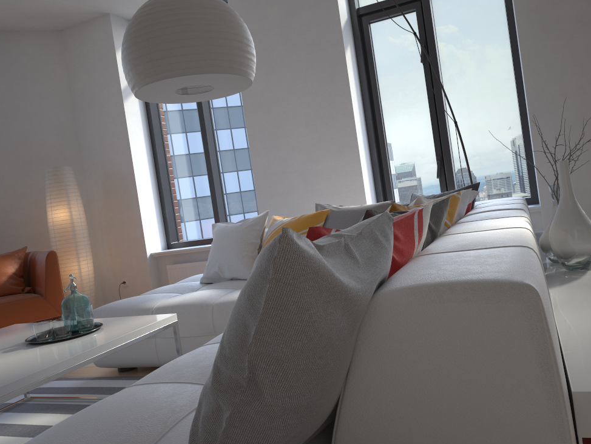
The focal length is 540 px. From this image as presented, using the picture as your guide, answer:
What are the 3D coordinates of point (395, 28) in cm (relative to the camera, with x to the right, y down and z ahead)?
(88, -169, 469)

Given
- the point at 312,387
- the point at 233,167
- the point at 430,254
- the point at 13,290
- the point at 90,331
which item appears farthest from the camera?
the point at 233,167

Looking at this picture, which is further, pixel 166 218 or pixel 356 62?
pixel 166 218

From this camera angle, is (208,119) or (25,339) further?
(208,119)

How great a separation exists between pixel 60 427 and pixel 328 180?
136 inches

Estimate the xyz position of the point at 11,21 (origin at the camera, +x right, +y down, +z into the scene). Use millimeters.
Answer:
(-2722, -1917, 5146)

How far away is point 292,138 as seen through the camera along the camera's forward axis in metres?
4.66

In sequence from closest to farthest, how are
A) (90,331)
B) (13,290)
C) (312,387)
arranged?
(312,387), (90,331), (13,290)

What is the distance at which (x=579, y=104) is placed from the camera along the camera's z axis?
380cm

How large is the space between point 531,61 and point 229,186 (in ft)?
9.74

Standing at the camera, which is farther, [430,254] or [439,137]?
[439,137]

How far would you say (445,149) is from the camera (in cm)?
450

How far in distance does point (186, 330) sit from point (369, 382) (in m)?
2.26

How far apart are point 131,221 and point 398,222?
447 cm

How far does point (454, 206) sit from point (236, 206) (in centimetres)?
357

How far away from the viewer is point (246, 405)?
80 centimetres

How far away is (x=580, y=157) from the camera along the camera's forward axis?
382 cm

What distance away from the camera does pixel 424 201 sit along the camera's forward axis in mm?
2183

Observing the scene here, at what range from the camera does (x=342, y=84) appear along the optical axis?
14.6 feet

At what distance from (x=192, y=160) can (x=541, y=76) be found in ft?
11.0

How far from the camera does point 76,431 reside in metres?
1.27

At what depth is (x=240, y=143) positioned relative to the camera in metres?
5.38

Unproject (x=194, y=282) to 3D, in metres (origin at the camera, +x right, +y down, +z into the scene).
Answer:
(-0.71, 0.43, 3.78)
